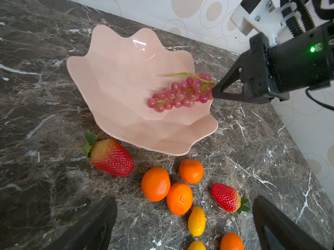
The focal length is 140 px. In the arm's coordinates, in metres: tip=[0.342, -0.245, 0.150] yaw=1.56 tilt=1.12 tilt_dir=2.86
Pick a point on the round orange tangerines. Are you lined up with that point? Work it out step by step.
Round orange tangerines: pixel (155, 184)
Where the gripper would land if lowered vertically: (134, 216)
Gap right in the image ≈ 0.017 m
Gap up in the image ≈ 0.035 m
Image right, in the arm's axes = (cos(yaw), sin(yaw)) = (cos(1.56), sin(1.56)) = (0.011, 1.000)
Image up, in the arm's axes = (-sin(yaw), cos(yaw)) = (-1.000, 0.011)
Move = gap right · image right + gap up · image up = 0.017 · (0.011, 1.000) + 0.035 · (-1.000, 0.011) = (-0.035, 0.017) m
Target = tip + move = (0.342, -0.245) + (-0.035, 0.017) = (0.307, -0.228) m
Distance to move = √((-0.035)² + 0.017²) = 0.039 m
Lined up (within 0.02 m)? 0.039 ≥ 0.02, so no
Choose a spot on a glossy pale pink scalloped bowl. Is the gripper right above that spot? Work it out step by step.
Glossy pale pink scalloped bowl: pixel (115, 75)
Where the gripper would land if lowered vertically: (134, 216)
Gap right in the image ≈ -0.077 m
Gap up in the image ≈ 0.204 m
Image right, in the arm's axes = (cos(yaw), sin(yaw)) = (cos(1.56), sin(1.56)) = (0.011, 1.000)
Image up, in the arm's axes = (-sin(yaw), cos(yaw)) = (-1.000, 0.011)
Move = gap right · image right + gap up · image up = -0.077 · (0.011, 1.000) + 0.204 · (-1.000, 0.011) = (-0.205, -0.075) m
Target = tip + move = (0.342, -0.245) + (-0.205, -0.075) = (0.137, -0.320) m
Distance to move = √((-0.205)² + (-0.075)²) = 0.218 m
Lined up (within 0.02 m)? 0.218 ≥ 0.02, so no
